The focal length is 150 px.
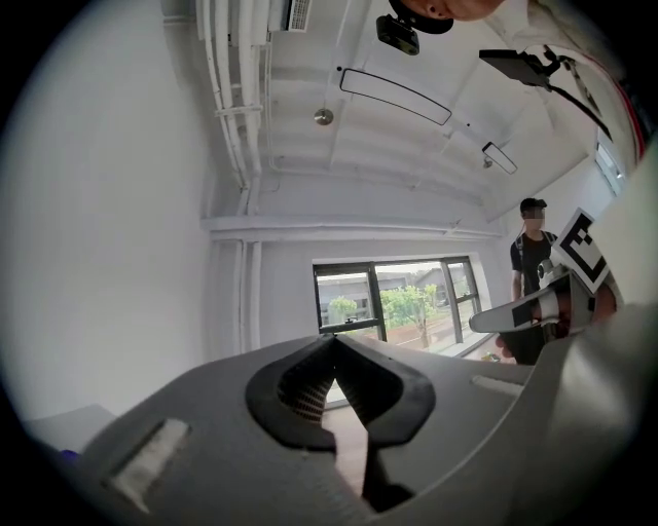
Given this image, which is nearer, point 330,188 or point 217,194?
point 217,194

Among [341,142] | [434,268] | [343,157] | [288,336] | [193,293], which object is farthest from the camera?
[434,268]

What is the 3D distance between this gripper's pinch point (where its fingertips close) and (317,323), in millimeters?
1626

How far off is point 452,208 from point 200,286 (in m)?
4.128

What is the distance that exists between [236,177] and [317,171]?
1115 millimetres

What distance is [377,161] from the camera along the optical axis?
216.0cm

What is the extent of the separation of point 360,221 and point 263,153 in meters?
1.567

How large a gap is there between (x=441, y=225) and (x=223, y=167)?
2.899 metres

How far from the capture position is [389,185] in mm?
2331

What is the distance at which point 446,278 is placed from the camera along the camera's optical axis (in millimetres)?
2457

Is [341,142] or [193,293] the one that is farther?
[341,142]

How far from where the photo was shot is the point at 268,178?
6.091ft

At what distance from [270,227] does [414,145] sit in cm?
239.1

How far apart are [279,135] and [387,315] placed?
9.271ft

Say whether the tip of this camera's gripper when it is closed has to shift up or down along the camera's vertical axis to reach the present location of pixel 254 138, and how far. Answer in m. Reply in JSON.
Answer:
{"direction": "up", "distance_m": 1.190}

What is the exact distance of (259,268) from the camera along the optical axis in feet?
4.951

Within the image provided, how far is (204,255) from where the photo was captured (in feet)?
4.111

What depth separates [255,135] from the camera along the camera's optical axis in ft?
3.694

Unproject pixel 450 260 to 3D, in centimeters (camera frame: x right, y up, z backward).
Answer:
(233.4, -2.5, -257.0)

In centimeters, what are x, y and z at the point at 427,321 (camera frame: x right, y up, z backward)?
(155.2, -99.8, -215.8)

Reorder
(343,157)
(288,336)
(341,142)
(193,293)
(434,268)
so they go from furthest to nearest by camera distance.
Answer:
(434,268), (343,157), (341,142), (288,336), (193,293)

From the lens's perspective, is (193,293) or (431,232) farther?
(431,232)

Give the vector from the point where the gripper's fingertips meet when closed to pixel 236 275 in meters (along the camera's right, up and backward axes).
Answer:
(-0.940, -0.114, -1.295)

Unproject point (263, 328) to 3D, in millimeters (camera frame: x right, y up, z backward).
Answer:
(-671, -696, -1411)

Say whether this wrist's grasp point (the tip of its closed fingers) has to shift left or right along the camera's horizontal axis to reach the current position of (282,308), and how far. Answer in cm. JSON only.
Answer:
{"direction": "left", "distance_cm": 51.0}

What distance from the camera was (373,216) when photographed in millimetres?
1623

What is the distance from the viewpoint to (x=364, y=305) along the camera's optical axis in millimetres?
2067
